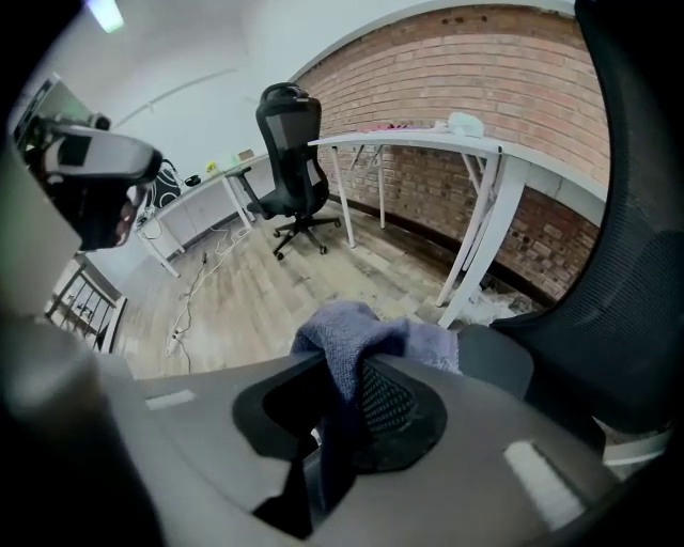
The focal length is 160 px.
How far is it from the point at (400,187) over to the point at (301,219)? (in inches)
32.4
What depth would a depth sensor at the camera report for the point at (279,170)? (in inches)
31.0
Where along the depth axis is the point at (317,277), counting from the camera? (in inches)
42.8
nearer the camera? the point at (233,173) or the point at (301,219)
point at (233,173)
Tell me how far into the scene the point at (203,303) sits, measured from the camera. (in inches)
43.7
